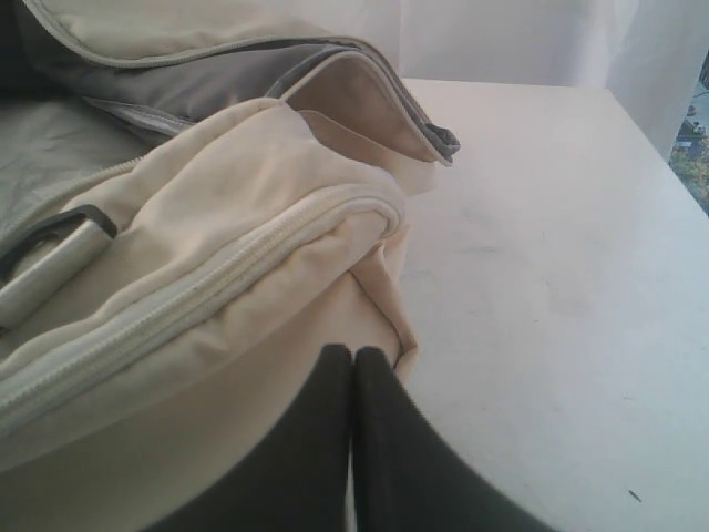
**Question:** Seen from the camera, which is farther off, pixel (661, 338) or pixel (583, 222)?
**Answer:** Pixel (583, 222).

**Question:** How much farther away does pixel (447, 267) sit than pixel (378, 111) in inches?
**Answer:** ~3.1in.

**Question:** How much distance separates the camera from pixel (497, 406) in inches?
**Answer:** ~11.7in.

